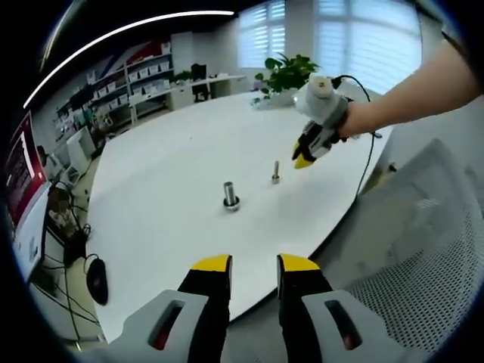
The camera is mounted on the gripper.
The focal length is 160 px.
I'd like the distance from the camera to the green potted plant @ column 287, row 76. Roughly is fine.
77 cm

